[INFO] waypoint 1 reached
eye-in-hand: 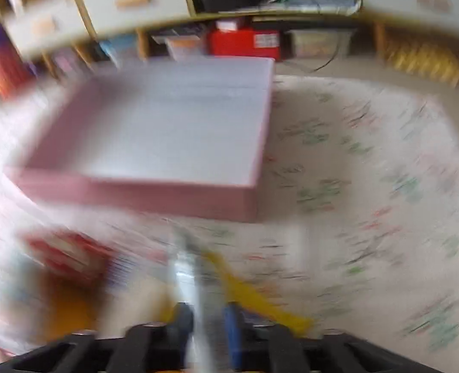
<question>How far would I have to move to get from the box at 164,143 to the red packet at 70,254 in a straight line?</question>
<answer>6.8 inches</answer>
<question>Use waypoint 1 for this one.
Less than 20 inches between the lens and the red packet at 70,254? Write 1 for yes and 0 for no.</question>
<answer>1</answer>
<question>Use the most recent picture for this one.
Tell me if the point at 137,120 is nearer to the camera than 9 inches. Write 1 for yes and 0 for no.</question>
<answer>0</answer>
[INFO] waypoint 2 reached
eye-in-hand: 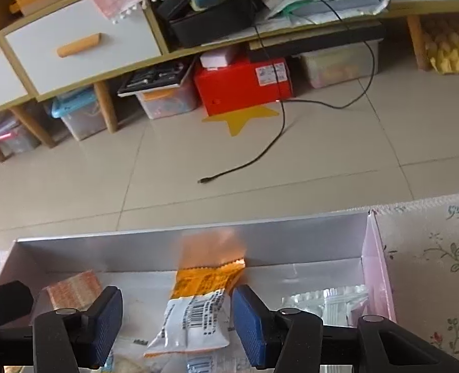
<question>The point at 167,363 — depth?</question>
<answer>8.4 inches</answer>
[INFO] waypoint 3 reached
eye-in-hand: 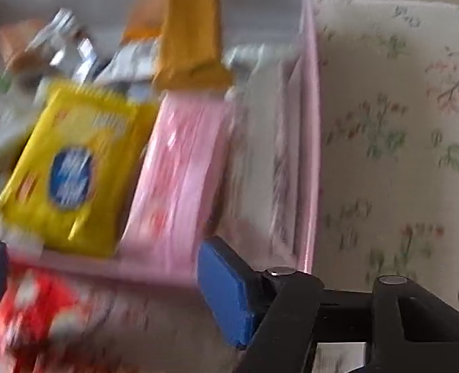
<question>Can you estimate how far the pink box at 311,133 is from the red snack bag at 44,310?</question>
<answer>5.9 inches</answer>
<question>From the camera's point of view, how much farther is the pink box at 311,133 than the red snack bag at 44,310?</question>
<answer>1.9 inches</answer>
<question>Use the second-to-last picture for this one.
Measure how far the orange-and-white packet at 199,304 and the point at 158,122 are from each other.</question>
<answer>33.8 inches</answer>
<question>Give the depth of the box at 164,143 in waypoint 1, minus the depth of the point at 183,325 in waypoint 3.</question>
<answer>3.7 inches</answer>
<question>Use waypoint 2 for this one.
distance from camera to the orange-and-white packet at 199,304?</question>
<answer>8.3 inches</answer>
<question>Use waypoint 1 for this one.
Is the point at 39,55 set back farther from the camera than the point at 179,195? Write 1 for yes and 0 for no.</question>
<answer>1</answer>
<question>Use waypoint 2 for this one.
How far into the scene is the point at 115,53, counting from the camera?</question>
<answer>33.4 inches</answer>
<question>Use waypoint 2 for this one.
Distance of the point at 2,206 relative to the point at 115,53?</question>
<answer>21.4 inches</answer>
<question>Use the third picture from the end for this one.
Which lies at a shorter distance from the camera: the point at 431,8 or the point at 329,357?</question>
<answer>The point at 329,357</answer>
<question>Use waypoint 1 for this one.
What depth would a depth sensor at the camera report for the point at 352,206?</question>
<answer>10.3 inches</answer>
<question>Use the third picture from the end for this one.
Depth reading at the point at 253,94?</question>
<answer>14.9 inches</answer>
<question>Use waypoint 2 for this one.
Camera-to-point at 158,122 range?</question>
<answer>40.0 inches</answer>
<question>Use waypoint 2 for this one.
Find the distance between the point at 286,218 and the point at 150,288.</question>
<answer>4.2 inches</answer>
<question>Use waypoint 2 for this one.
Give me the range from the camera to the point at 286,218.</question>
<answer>8.8 inches</answer>
